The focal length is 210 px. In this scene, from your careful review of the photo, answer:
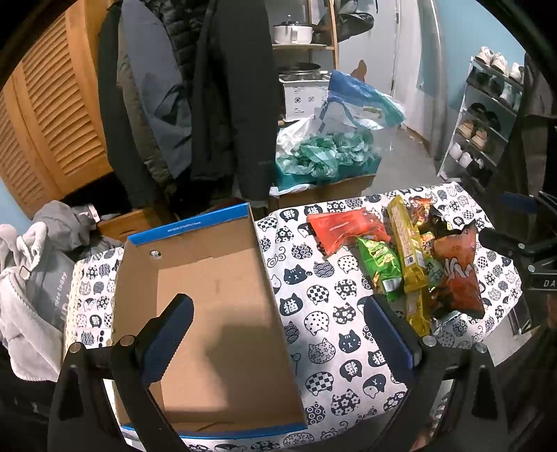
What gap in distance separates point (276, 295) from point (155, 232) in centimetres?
22.6

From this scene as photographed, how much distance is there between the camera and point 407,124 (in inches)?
57.72

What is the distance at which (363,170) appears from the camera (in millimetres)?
608

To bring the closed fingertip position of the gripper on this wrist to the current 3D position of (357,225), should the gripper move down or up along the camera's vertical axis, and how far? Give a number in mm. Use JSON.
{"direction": "up", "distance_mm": 51}

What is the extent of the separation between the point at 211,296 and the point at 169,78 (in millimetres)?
537

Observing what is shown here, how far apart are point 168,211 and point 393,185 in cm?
117.6

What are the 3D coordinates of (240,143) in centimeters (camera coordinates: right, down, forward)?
(-8.8, -21.6, 46.9)

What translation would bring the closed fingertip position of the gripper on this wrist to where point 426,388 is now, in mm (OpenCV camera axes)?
(46, 13, -90)

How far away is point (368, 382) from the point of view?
9.07 inches

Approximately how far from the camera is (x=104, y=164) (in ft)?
1.713

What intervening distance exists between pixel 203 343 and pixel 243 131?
0.445m

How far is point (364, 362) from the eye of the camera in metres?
0.256

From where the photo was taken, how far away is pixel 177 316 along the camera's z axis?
0.087 m

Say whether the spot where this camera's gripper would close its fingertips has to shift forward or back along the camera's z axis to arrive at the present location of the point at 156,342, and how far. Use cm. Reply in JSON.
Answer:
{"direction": "back", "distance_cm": 6.4}

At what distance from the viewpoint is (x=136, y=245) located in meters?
0.321

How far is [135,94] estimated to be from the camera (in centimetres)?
35.6

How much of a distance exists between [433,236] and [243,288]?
1.259 ft

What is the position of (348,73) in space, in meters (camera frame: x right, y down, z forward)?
(0.558, -1.262, 1.251)

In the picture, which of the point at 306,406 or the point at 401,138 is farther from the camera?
the point at 401,138

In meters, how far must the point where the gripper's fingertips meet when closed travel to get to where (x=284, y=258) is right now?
0.239

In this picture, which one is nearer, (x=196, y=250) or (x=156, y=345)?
(x=156, y=345)

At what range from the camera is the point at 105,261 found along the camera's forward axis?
1.302 ft

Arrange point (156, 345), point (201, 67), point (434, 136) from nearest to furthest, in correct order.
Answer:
point (156, 345)
point (201, 67)
point (434, 136)

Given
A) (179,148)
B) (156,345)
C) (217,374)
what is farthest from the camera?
(179,148)

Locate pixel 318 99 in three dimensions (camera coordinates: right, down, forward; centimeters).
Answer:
(15.4, -51.0, 67.7)

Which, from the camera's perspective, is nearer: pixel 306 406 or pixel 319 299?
pixel 306 406

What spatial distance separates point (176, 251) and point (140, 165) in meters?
0.350
